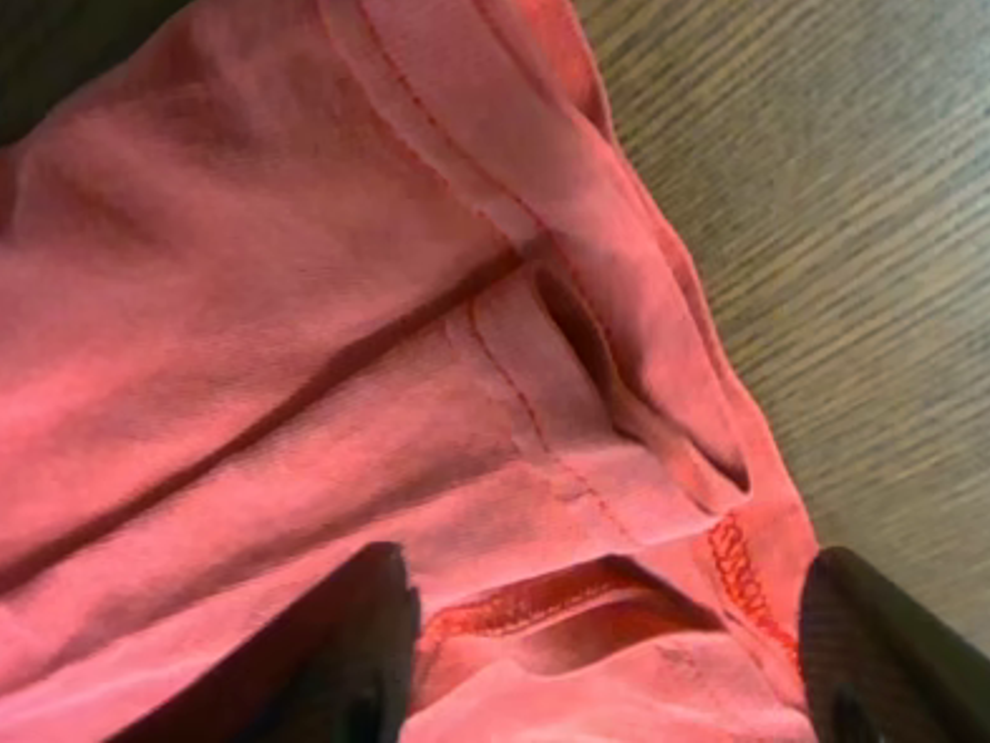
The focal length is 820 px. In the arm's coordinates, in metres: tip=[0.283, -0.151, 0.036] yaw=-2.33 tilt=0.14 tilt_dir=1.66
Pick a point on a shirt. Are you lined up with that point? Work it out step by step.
Shirt: pixel (537, 341)
Going straight down, the gripper lands at: (624, 414)
Offset right in the image ≈ -0.013 m
Offset up in the image ≈ 0.011 m
Image right, in the arm's axes = (cos(yaw), sin(yaw)) = (cos(-2.33), sin(-2.33)) = (-0.688, -0.725)
Image up, in the arm's axes = (-sin(yaw), cos(yaw)) = (0.725, -0.688)
Move = offset right × image right + offset up × image up = -0.013 × (-0.688, -0.725) + 0.011 × (0.725, -0.688) = (0.017, 0.002) m
Goal = tip + move = (0.283, -0.151) + (0.017, 0.002) = (0.300, -0.149) m
Length of the move = √(0.017² + 0.002²) = 0.017 m
Lined up (within 0.02 m)? 0.017 < 0.02, so yes
